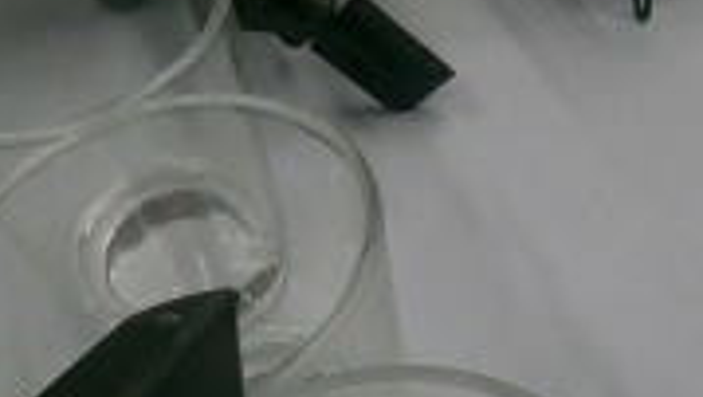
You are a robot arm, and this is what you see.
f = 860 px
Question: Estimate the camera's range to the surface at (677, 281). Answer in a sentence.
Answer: In this image, the depth of the surface at (677, 281) is roughly 22.1 centimeters.

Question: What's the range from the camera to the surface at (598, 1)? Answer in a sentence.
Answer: The camera is separated from the surface at (598, 1) by 31.3 centimeters.

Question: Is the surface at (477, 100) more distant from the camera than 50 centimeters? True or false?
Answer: False

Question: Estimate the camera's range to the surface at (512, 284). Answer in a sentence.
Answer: In camera coordinates, the surface at (512, 284) has a depth of 23.2 centimeters.

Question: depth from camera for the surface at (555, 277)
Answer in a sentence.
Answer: From the lens, the surface at (555, 277) is about 23.0 centimeters away.

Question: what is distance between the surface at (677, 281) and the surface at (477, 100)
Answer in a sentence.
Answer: The estimated distance from the surface at (477, 100) to the surface at (677, 281) is 9.7 centimeters.

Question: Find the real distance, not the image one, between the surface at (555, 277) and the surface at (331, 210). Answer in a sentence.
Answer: The distance of the surface at (555, 277) from the surface at (331, 210) is about 7.2 centimeters.

